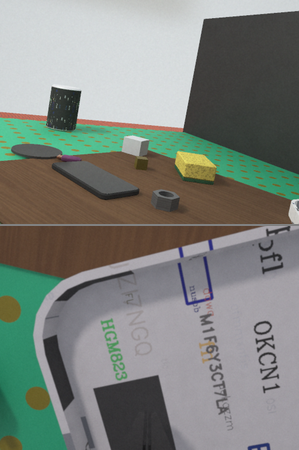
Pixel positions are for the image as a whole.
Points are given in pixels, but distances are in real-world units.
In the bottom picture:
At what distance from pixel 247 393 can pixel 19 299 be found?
15.4cm

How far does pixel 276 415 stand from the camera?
14.1cm

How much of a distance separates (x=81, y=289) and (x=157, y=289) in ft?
0.149

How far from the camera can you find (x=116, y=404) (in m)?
0.144

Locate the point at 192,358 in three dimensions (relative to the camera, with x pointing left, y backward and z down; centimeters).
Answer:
(-2.6, -13.6, 1.3)

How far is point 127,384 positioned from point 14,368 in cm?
7.6

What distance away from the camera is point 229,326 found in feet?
0.433

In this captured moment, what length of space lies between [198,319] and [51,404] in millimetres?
113

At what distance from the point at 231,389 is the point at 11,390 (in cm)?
14.5

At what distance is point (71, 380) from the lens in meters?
0.142

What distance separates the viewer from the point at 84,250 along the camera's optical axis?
5.13 inches

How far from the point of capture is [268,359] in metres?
0.135

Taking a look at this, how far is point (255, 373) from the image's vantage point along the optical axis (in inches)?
5.37

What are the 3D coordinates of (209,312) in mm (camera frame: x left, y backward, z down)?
(-35, -131, -15)

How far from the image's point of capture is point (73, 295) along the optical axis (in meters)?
0.131

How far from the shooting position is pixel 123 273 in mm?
115

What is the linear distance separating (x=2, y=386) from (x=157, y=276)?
0.412 feet

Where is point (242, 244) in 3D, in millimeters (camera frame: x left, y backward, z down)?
(-47, -114, -48)
